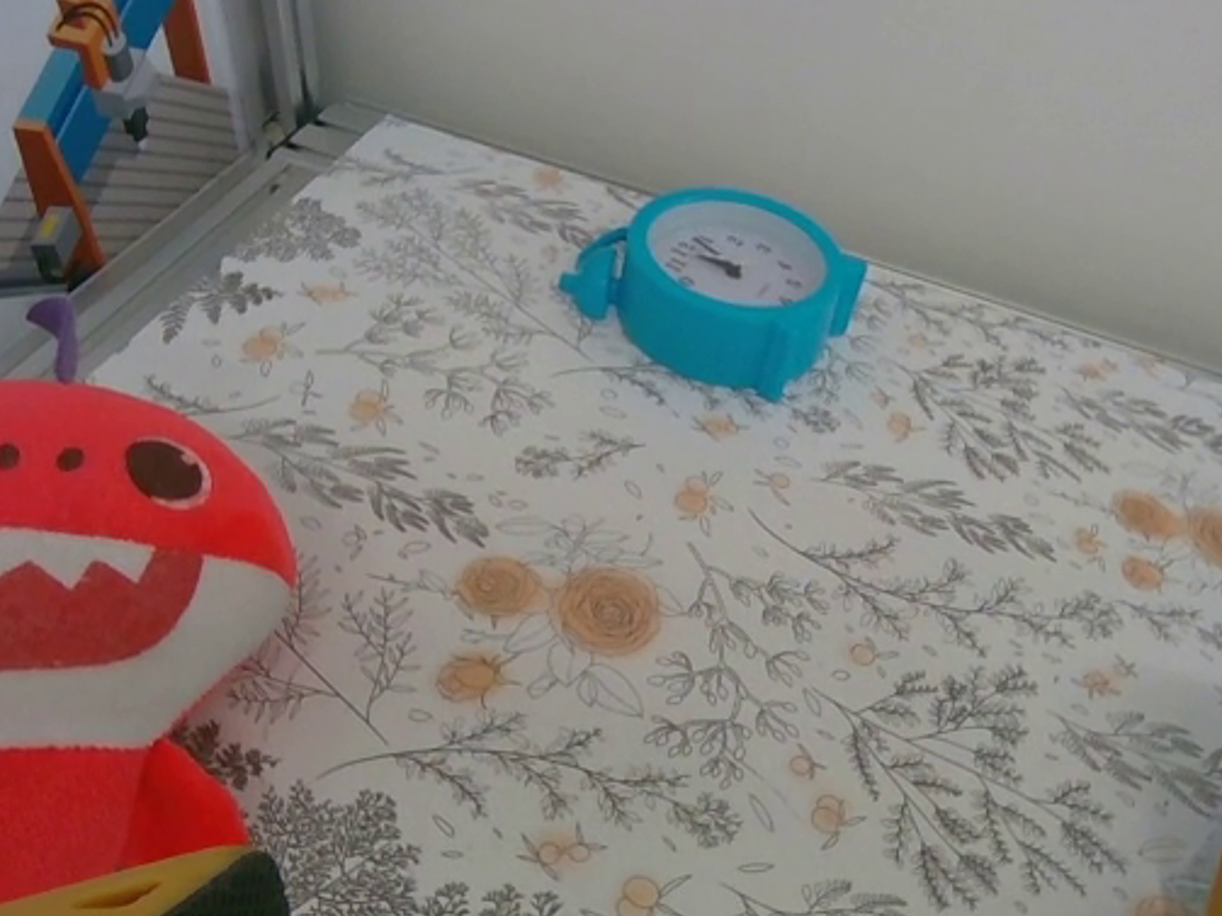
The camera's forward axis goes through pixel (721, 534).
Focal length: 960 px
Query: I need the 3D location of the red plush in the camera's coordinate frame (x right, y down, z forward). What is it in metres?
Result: [-0.151, 0.008, 0.240]
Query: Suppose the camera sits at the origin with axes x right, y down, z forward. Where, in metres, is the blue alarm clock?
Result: [0.003, -0.117, 0.450]
